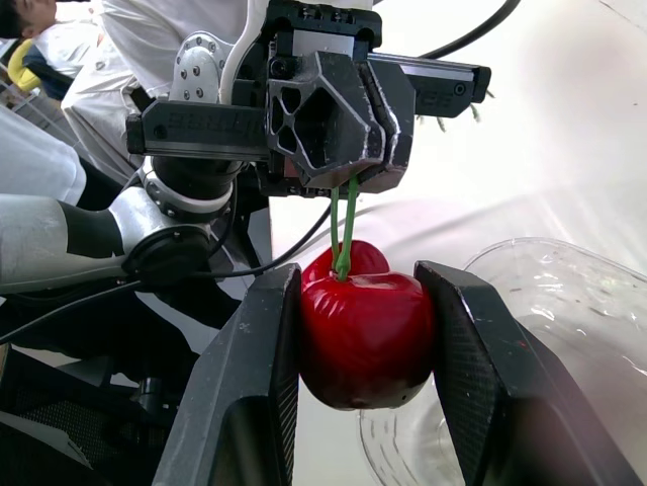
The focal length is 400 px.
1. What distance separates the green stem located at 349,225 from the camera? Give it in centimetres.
The distance from the camera to the green stem located at 349,225 is 8.7 cm.
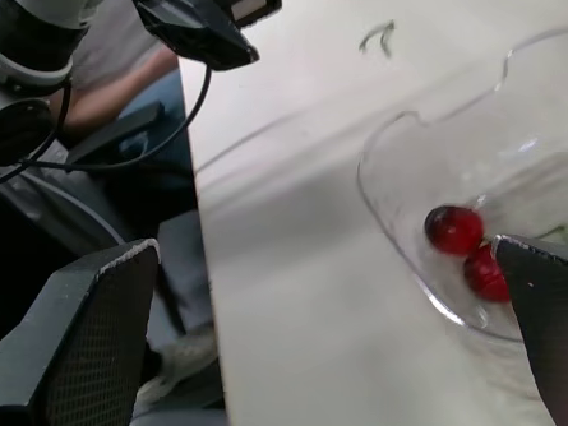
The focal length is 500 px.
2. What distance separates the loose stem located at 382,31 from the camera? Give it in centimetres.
The distance from the camera to the loose stem located at 382,31 is 45.6 cm.
